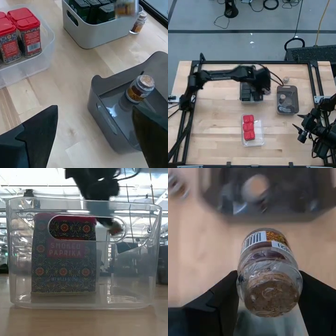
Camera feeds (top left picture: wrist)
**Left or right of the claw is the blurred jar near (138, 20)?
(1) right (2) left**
1

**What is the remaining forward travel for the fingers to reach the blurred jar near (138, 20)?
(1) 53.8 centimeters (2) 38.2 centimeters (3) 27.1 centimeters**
2

